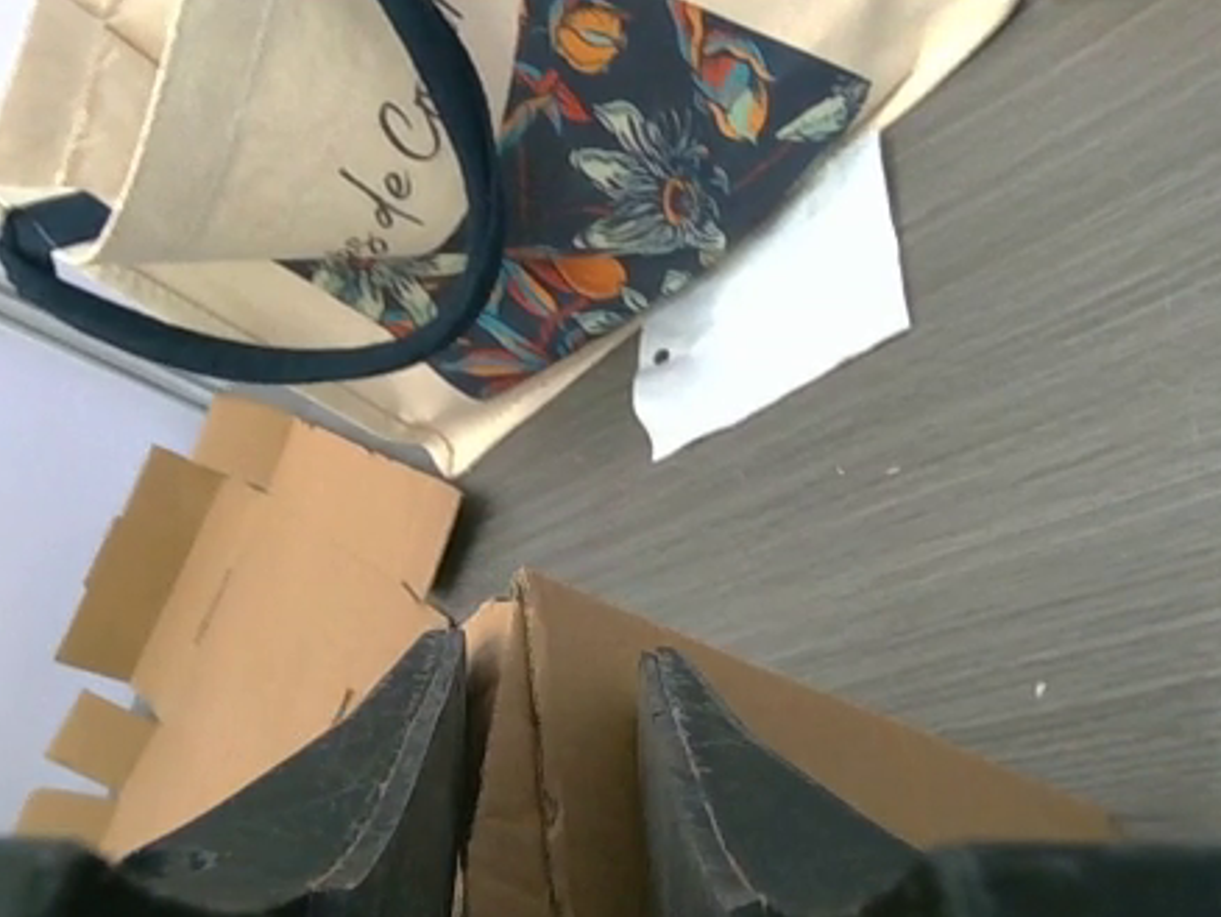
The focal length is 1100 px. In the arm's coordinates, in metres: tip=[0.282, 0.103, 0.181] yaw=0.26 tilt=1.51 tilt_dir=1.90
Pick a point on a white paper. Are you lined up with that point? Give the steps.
White paper: pixel (807, 299)
Where the gripper would land if it went straight down: (552, 668)
Offset right in the picture ≈ -0.056 m, ignoring height (the point only appears right of the landing spot because of the viewpoint)
Offset up in the picture ≈ 0.230 m
Picture right, in the arm's axes = (cos(yaw), sin(yaw)) = (cos(0.26), sin(0.26)) = (0.966, 0.257)
Picture up, in the arm's axes = (-sin(yaw), cos(yaw)) = (-0.257, 0.966)
Move = offset right * picture right + offset up * picture up = -0.056 * (0.966, 0.257) + 0.230 * (-0.257, 0.966) = (-0.113, 0.208) m
Target = tip + move = (0.282, 0.103) + (-0.113, 0.208) = (0.169, 0.311) m
Length of the move = sqrt((-0.113)^2 + 0.208^2) = 0.237 m
Lined up (within 0.02 m)? 0.237 >= 0.02, so no
